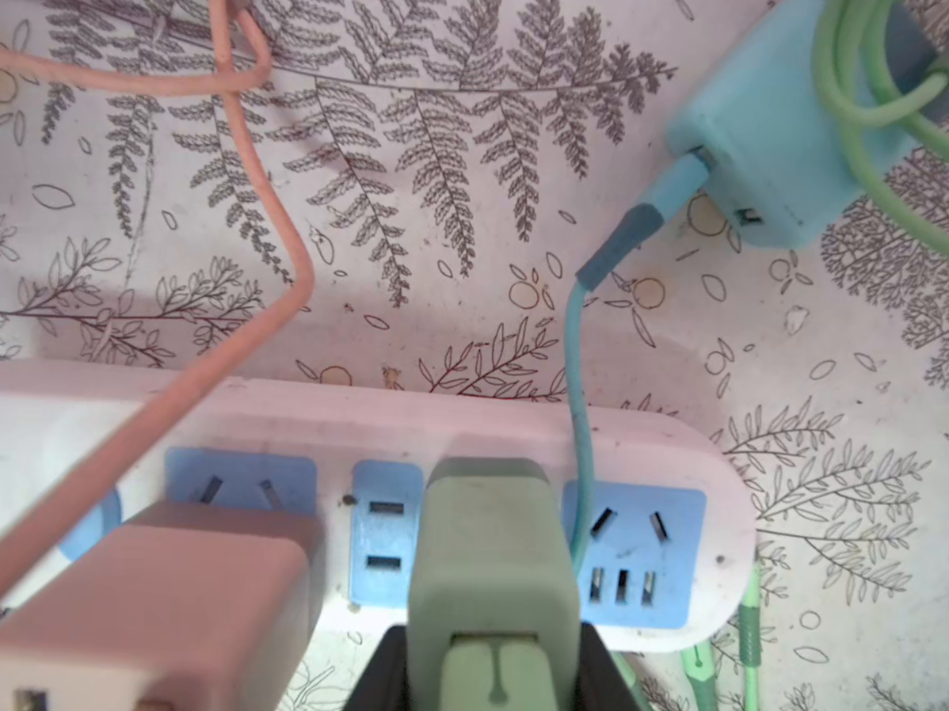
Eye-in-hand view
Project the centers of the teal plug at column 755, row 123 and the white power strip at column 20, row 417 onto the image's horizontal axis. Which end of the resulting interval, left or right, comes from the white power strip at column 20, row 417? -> Left
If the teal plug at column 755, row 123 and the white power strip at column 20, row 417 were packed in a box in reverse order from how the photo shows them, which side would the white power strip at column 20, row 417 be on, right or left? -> Right
